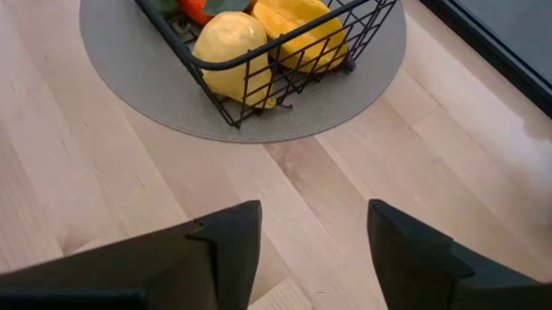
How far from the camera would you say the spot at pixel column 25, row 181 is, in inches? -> 10.8 inches
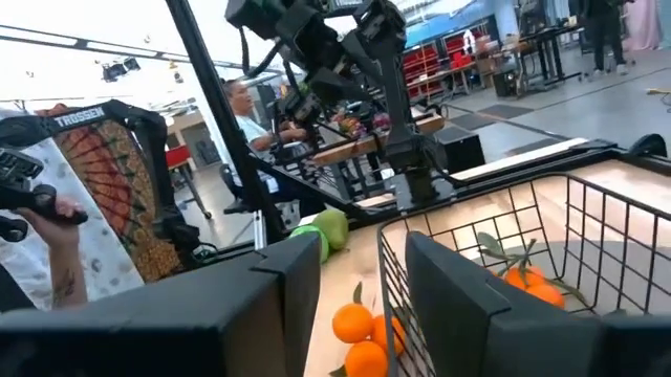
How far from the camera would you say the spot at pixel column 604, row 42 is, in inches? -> 165.3 inches
